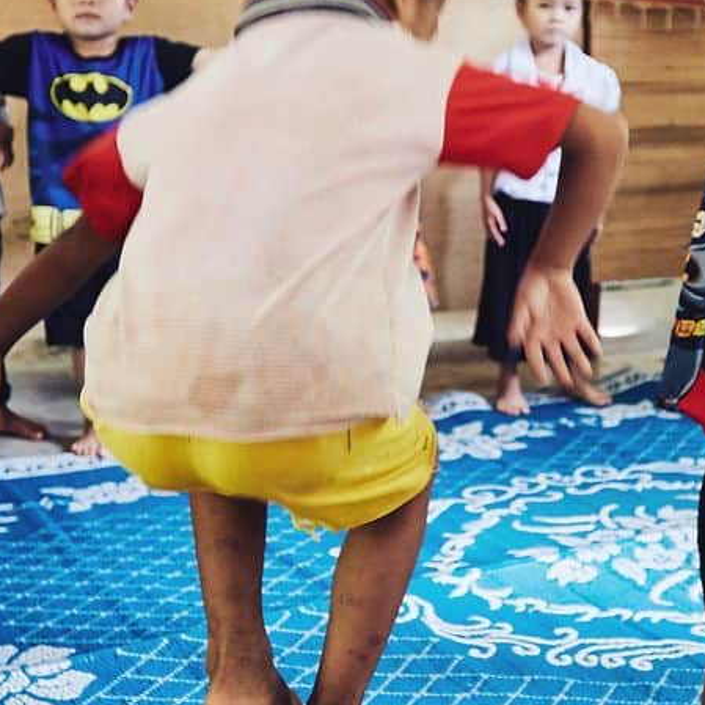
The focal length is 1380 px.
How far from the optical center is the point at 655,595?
2.27 meters

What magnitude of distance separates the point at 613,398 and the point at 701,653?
5.39 ft

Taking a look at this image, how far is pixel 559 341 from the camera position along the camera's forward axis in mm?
1165

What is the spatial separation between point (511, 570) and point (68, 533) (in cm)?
84

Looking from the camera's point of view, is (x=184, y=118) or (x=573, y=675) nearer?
(x=184, y=118)

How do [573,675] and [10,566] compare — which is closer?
[573,675]

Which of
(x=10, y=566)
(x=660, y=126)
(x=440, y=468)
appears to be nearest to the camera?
(x=10, y=566)

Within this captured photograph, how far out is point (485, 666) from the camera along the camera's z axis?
6.64 ft

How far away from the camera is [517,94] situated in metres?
1.11

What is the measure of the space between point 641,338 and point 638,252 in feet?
1.23

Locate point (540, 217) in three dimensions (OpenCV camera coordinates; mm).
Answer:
(484, -348, 3501)

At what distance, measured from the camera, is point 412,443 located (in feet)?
4.27

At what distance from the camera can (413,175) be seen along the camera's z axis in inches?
45.3

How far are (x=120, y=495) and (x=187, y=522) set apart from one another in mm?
255

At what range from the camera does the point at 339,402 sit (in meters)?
1.16

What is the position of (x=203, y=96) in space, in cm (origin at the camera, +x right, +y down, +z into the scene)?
(-12, -21, 115)

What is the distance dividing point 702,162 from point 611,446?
1.37 m

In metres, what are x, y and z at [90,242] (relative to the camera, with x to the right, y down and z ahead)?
(-0.23, -0.10, 1.29)

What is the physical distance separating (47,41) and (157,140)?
212cm

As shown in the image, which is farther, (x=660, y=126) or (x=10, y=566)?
(x=660, y=126)

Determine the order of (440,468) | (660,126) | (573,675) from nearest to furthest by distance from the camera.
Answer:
1. (573,675)
2. (440,468)
3. (660,126)

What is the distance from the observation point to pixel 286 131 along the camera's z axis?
1116mm

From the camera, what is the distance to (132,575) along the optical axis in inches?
95.8
